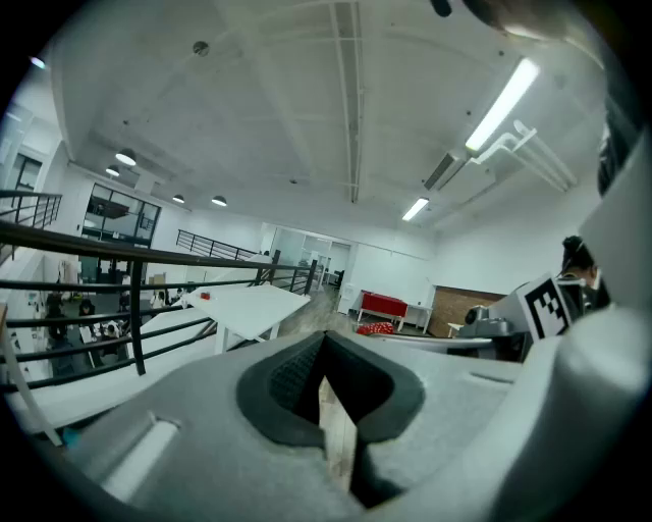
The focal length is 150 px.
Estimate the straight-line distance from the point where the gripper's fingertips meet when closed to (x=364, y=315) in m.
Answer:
6.869

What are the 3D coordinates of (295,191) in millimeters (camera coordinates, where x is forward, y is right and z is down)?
(7497, -1556, -3525)

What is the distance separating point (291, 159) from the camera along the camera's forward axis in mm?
4993

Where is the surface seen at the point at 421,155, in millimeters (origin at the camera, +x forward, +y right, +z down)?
(3146, 2457, -2680)

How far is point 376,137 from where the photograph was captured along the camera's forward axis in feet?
10.212

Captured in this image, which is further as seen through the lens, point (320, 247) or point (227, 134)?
point (320, 247)

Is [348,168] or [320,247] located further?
[320,247]

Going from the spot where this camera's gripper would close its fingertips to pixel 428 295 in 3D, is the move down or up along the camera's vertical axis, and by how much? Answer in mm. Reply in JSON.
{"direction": "down", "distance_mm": 1608}

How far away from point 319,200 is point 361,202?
2030mm

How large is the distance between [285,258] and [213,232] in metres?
4.978

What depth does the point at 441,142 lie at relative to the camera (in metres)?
2.481

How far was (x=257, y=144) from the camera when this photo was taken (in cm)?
433.7

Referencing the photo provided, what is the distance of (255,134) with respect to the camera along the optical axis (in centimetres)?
383.5

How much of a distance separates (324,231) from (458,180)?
5.622 meters

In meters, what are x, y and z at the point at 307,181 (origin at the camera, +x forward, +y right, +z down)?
(6.527, -0.857, -3.513)

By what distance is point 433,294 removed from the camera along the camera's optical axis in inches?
238.53

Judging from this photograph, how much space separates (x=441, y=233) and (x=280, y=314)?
774.6 centimetres

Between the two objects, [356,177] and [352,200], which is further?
[352,200]

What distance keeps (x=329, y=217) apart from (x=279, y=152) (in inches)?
141.22

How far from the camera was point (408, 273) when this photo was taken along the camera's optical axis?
6479 mm

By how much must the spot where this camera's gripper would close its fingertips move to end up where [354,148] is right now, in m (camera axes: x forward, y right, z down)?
(3.571, 0.767, -3.125)

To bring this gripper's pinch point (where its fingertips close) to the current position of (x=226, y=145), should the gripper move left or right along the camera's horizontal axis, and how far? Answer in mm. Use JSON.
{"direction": "left", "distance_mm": 3742}

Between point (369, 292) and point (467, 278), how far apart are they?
384.2 cm

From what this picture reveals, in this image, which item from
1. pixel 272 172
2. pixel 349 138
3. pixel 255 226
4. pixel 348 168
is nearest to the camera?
pixel 349 138

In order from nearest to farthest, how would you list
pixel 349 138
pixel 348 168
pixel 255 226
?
pixel 349 138
pixel 348 168
pixel 255 226

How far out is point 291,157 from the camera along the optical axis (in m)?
4.886

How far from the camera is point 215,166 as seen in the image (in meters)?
5.970
